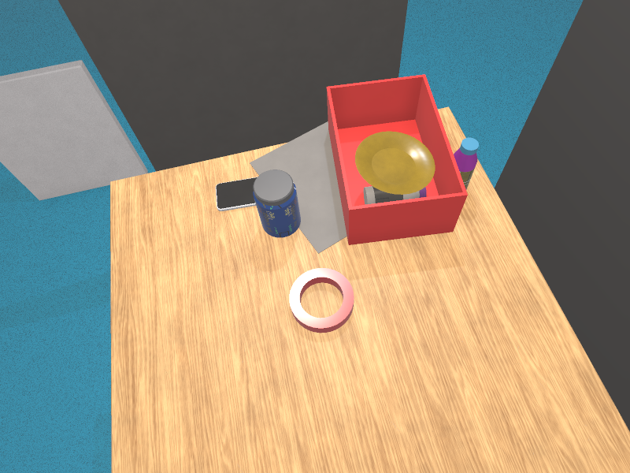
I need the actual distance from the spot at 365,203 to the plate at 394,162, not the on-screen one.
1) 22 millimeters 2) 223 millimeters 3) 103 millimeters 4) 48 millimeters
3

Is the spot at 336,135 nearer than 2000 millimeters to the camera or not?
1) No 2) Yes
2

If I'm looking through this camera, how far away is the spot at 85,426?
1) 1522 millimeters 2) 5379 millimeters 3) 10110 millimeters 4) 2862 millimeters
1

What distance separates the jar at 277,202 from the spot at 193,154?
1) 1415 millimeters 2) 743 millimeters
2

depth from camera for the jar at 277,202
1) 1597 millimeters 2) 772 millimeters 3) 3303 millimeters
2

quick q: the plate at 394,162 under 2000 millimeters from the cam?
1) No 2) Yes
2

